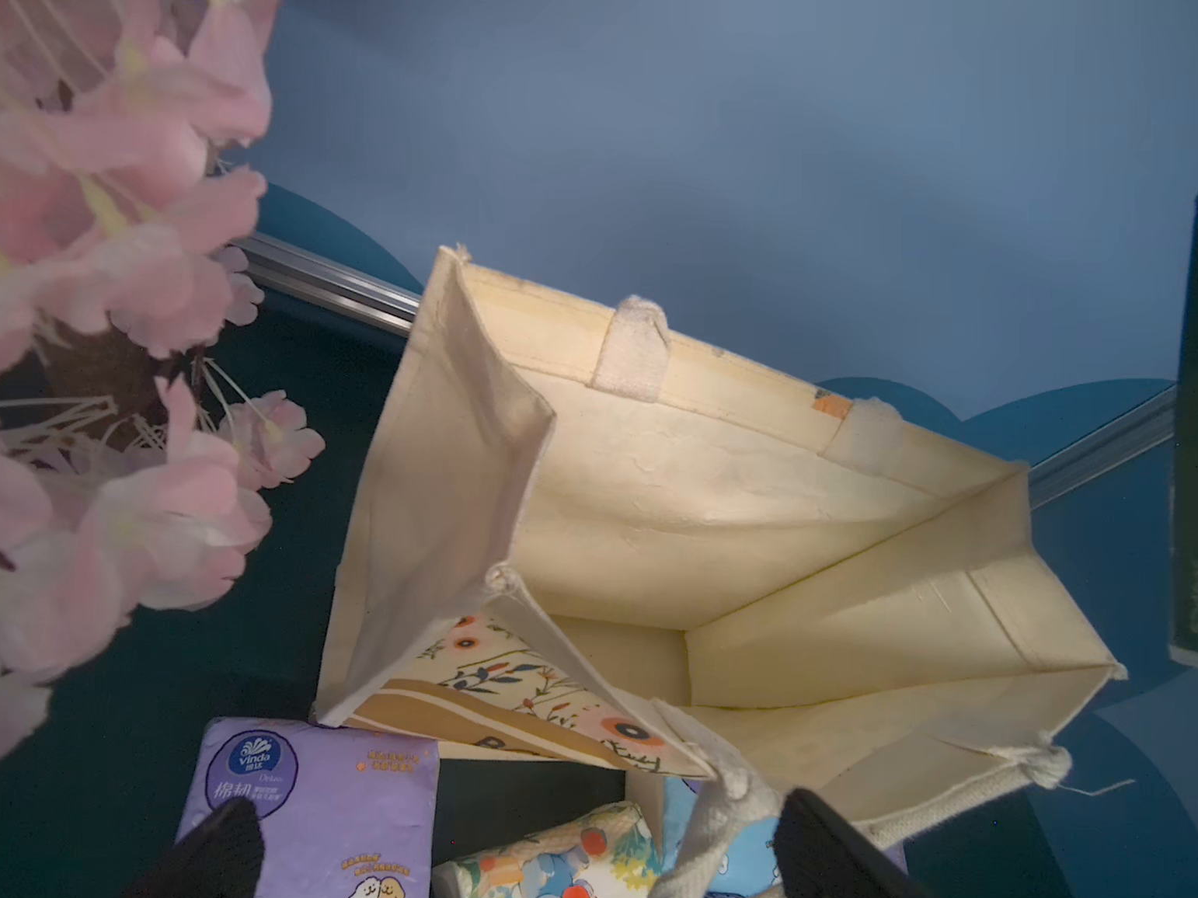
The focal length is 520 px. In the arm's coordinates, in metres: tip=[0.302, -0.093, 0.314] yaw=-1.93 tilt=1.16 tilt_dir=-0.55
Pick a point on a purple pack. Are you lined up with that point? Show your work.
Purple pack: pixel (317, 807)
Where the gripper would land if lowered straight down: (343, 859)
Gap right in the image ≈ -0.018 m
Gap up in the image ≈ 0.021 m
Image right, in the arm's axes = (cos(yaw), sin(yaw)) = (cos(-1.93), sin(-1.93)) = (-0.352, -0.936)
Image up, in the arm's axes = (-sin(yaw), cos(yaw)) = (0.936, -0.352)
Move = gap right × image right + gap up × image up = -0.018 × (-0.352, -0.936) + 0.021 × (0.936, -0.352) = (0.026, 0.009) m
New position = tip + move = (0.302, -0.093) + (0.026, 0.009) = (0.328, -0.084) m
Distance to move = √(0.026² + 0.009²) = 0.028 m
Lined up (within 0.02 m)? 0.028 ≥ 0.02, so no
